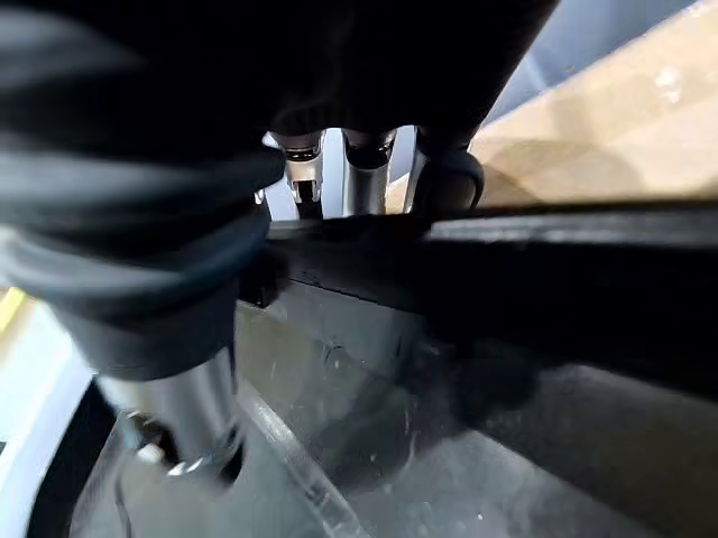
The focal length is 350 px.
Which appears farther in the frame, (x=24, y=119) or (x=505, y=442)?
(x=505, y=442)

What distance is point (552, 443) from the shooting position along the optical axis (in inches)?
3.04

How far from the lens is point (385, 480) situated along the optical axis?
0.318 feet

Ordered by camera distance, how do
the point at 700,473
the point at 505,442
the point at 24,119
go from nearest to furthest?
the point at 24,119, the point at 700,473, the point at 505,442

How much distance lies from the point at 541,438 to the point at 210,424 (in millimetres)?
72

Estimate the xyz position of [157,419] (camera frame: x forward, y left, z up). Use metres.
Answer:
(0.069, 0.036, -0.026)

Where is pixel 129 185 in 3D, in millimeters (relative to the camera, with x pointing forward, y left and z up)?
(44, 26, 13)

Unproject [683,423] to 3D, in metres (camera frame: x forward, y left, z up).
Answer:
(0.064, -0.063, -0.025)

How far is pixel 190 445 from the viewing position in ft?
0.240

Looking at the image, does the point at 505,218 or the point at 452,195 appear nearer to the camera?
the point at 505,218

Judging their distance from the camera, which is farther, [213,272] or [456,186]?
[456,186]

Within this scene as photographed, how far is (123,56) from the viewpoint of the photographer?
3.7cm

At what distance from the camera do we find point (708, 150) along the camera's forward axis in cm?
8.8

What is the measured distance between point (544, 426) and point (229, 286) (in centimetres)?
7.5

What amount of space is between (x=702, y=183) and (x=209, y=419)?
0.425ft

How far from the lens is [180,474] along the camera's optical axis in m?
0.077

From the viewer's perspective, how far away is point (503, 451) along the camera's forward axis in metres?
0.082

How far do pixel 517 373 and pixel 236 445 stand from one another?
0.231 ft

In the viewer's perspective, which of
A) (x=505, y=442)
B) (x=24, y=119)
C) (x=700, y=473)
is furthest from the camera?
(x=505, y=442)

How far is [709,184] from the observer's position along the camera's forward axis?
86 millimetres

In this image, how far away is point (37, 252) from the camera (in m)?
0.047
